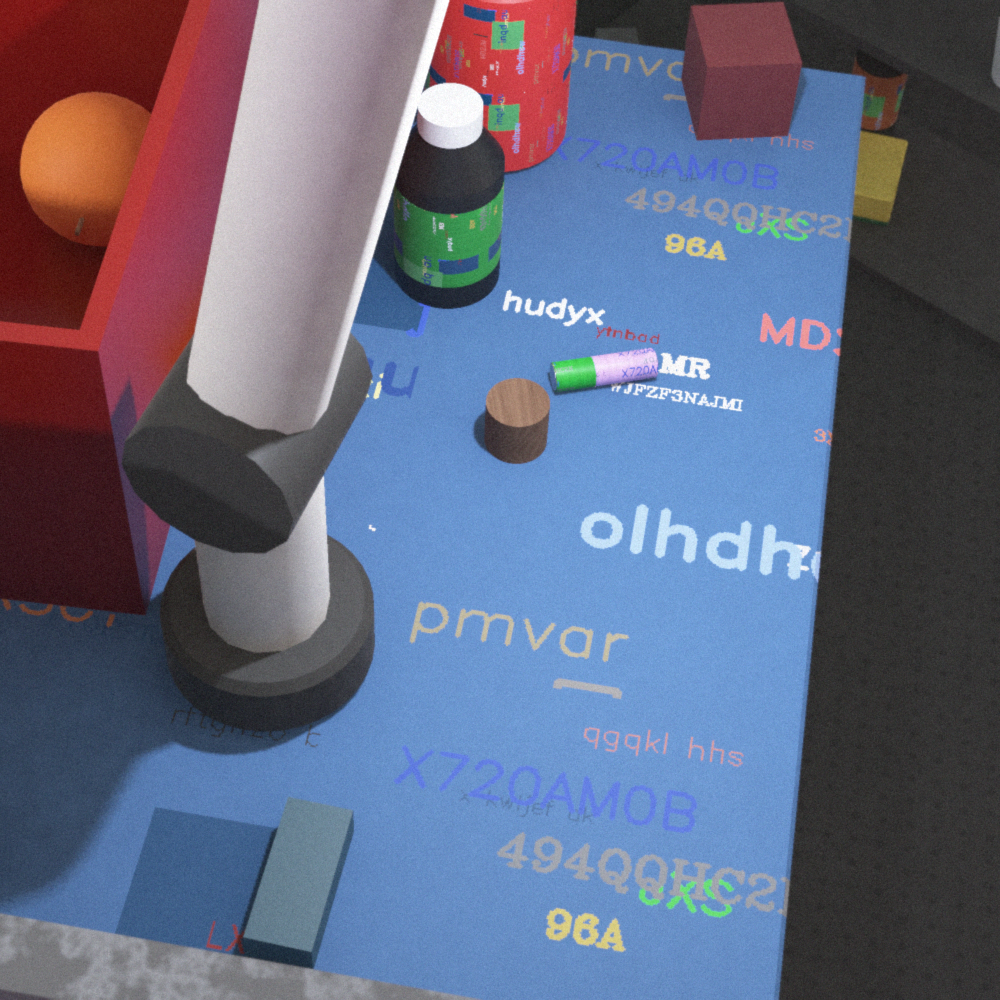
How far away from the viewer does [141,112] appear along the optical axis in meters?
0.971

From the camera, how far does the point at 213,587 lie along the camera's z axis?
80.1cm

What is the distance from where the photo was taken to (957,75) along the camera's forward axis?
1.986 m

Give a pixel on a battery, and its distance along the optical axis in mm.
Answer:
(603,369), 955 mm

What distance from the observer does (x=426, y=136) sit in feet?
3.037

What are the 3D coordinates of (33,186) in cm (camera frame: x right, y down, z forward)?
(-22.3, -15.0, 96.4)

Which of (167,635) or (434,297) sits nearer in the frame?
(167,635)

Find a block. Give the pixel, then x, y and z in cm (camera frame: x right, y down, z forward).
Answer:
(299, 883), at (-7.7, 14.8, 78.0)

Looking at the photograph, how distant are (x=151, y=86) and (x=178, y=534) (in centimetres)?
25.7

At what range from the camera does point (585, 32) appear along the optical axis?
2.454m

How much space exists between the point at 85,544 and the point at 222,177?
19.8cm

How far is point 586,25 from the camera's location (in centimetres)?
246.2

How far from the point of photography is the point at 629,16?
2455mm

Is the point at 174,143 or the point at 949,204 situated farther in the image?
the point at 949,204

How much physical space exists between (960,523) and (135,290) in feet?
4.476

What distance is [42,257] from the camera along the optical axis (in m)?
1.000

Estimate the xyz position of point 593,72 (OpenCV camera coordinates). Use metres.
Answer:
(0.051, -0.234, 1.106)

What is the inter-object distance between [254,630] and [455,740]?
0.098 metres
